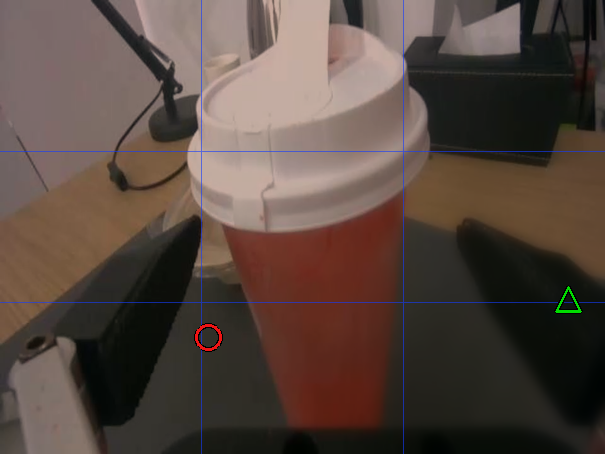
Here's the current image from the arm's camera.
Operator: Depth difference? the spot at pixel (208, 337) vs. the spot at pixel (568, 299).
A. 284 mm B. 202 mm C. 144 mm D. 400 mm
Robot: B
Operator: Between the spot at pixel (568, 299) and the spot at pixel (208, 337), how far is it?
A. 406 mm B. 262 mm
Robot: B
